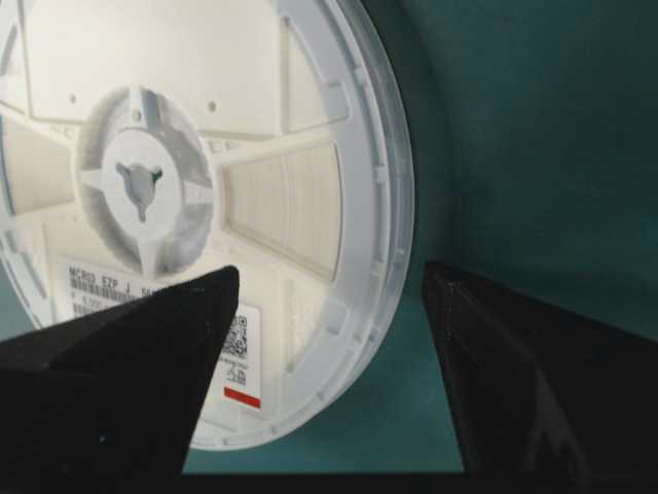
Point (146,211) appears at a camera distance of 0.21m.
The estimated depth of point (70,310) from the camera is 0.25m.
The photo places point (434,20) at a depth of 0.15m.
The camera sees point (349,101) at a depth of 0.17m.
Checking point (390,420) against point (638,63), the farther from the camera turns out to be point (390,420).
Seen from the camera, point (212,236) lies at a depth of 0.20m.
